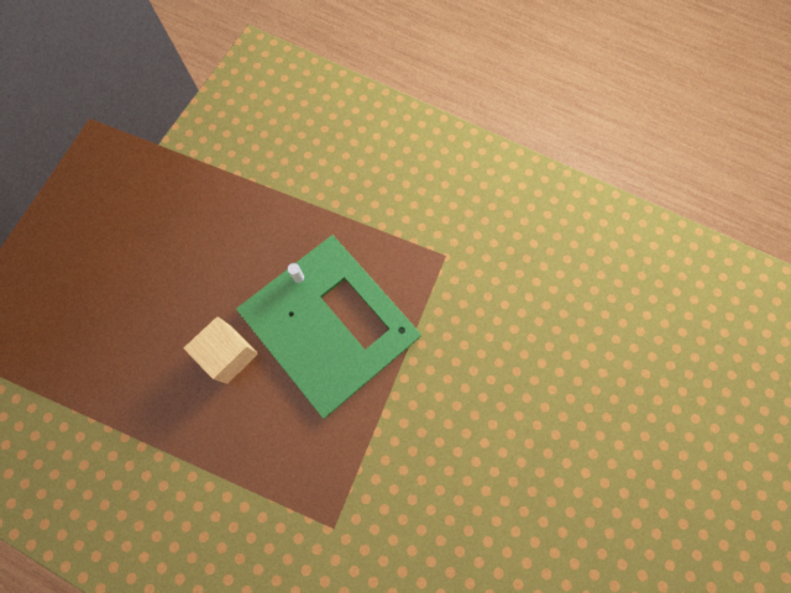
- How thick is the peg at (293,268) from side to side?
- About 12 mm
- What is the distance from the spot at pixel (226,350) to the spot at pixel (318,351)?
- About 95 mm
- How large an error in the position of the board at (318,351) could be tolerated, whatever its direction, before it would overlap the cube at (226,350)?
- About 12 mm
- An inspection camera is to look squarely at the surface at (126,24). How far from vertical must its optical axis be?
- About 90°
